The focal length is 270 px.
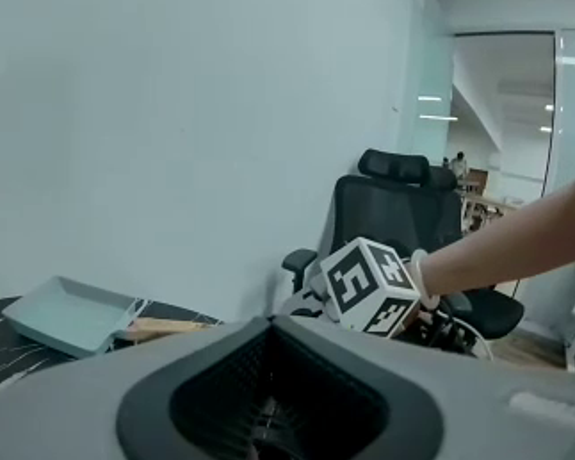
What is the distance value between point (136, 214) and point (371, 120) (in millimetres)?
1261

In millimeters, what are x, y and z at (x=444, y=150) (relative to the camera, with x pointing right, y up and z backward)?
(1448, 685, -2208)

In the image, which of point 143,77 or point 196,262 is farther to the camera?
point 196,262

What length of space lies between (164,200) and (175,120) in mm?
248

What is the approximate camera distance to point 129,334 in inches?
15.97

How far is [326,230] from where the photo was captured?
1398mm

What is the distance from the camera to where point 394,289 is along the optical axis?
0.24m

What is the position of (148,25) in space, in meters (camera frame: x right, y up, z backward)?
(-0.384, 0.550, -0.552)

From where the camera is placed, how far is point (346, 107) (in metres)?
1.21

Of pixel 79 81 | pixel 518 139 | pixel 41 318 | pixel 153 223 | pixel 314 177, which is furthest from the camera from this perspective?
pixel 518 139

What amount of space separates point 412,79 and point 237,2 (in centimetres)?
141.1

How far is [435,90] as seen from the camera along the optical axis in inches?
72.70

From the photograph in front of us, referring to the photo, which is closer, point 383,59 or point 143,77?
point 143,77

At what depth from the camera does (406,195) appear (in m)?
1.30

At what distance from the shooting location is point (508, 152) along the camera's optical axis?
2.83m

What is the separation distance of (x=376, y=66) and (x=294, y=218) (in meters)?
0.97

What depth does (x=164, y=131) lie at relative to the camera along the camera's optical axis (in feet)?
2.30

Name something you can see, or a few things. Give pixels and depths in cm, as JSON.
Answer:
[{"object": "black office chair", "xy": [397, 213], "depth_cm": 129.5}]
